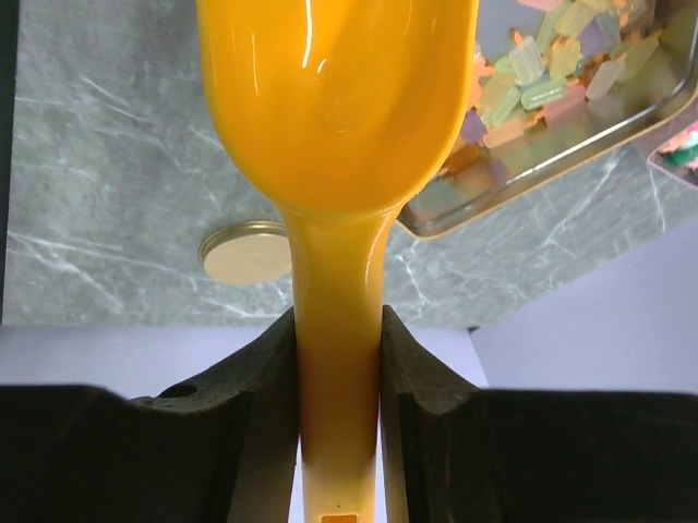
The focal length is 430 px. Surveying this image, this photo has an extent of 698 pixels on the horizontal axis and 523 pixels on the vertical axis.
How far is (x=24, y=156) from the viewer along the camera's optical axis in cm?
22.8

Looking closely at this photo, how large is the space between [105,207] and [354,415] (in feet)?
0.802

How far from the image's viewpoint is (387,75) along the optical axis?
0.346 ft

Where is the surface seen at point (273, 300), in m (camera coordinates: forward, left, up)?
(0.464, 0.091, -0.044)

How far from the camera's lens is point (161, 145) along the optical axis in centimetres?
24.5

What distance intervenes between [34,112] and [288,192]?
0.189 m

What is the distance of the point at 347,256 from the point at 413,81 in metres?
0.046

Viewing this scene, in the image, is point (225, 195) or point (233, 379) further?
point (225, 195)

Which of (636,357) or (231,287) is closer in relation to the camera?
(231,287)

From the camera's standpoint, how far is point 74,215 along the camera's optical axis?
27.7 cm

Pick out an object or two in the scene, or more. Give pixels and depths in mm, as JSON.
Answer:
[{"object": "round gold lid", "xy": [245, 254], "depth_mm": 347}, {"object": "yellow scoop", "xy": [339, 98], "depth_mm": 106}]

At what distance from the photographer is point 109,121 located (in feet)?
0.733

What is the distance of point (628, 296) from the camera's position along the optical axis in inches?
25.02

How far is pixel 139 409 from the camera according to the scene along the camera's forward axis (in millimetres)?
41

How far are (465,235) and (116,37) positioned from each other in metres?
0.346

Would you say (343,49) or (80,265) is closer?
(343,49)

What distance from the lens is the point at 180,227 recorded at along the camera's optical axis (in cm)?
31.4

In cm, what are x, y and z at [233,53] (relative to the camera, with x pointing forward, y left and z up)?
(9.6, 2.8, 4.6)
